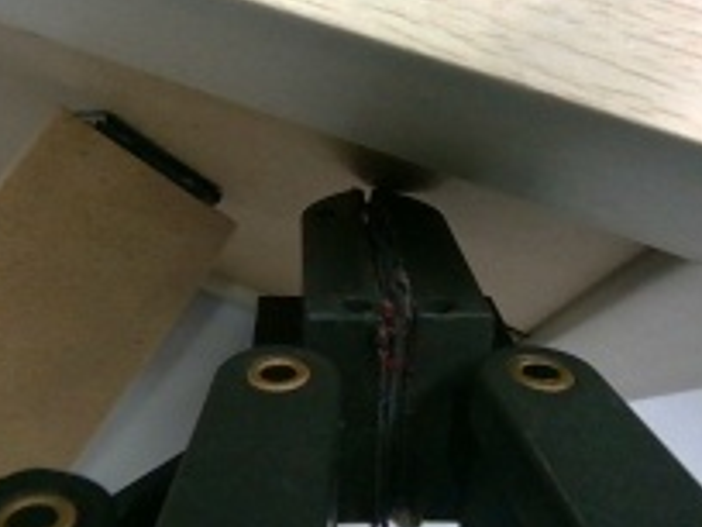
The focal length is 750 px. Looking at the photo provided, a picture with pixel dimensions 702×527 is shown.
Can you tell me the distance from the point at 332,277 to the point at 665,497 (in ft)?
0.14

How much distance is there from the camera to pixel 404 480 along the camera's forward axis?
8.7cm

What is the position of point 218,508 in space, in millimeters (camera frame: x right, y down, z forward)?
(-10, 18, 56)

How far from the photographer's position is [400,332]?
0.08 metres

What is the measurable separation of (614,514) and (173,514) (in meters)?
0.03

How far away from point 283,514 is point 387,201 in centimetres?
6.4

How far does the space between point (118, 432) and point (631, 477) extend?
0.19 m

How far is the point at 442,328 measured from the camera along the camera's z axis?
8.1 centimetres

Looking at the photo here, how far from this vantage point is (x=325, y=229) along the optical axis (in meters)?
0.10

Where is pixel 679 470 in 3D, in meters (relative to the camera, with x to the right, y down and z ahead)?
(0.026, 0.016, 0.062)

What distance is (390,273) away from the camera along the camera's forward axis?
9.2cm

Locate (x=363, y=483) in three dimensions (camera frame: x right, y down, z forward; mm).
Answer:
(1, 25, 87)

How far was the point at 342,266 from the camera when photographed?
0.09m

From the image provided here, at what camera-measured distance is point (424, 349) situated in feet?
0.27

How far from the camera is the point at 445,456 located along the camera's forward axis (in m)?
0.09

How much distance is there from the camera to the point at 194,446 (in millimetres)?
63
